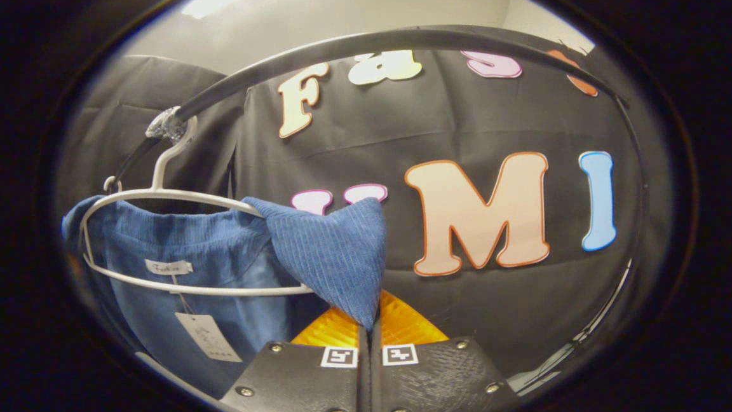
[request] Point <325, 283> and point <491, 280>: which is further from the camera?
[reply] point <491, 280>
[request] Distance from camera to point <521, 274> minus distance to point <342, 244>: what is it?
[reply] approx. 0.249 meters
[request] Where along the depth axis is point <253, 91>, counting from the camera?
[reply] approx. 0.793 meters
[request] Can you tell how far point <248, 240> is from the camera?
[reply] approx. 0.143 meters
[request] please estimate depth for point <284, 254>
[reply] approx. 0.117 meters
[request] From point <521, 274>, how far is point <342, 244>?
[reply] approx. 0.501 meters
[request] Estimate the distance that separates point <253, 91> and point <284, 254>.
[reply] approx. 1.132 meters
